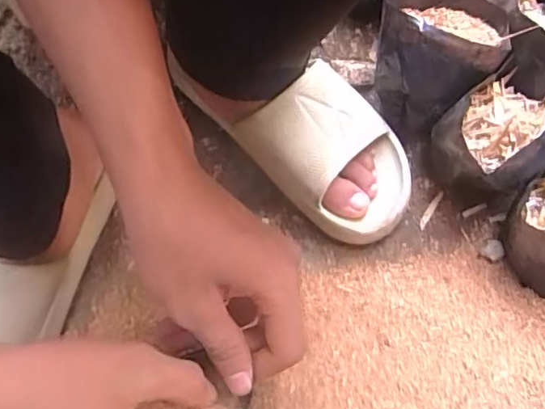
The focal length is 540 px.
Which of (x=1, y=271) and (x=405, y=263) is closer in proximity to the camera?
(x=1, y=271)

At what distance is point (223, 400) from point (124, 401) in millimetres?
70

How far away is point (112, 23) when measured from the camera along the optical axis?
0.27 meters

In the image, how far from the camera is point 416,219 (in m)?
0.48

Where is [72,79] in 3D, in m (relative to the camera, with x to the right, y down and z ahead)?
(-0.093, -0.059, 0.275)

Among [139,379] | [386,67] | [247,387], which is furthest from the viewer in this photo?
[386,67]

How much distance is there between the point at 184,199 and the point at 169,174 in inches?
0.55

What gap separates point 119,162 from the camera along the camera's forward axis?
277mm

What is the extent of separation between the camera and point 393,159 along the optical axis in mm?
464

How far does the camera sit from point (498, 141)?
40.6cm

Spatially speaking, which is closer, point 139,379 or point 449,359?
point 139,379

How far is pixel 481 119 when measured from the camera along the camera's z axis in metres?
0.41

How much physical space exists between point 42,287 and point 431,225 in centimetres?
31.5

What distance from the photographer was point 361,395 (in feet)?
1.22

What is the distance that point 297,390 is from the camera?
383 millimetres

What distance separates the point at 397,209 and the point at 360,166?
49mm

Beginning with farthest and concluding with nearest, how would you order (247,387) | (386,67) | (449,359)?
(386,67)
(449,359)
(247,387)

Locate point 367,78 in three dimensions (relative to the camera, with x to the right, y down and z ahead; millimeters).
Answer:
(93, -121, 514)

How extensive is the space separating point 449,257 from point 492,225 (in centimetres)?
5.4

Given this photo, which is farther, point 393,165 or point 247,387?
point 393,165

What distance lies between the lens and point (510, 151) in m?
0.40

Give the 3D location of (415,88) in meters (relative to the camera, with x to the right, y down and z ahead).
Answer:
(0.121, -0.098, 0.445)

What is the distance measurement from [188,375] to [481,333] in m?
0.24
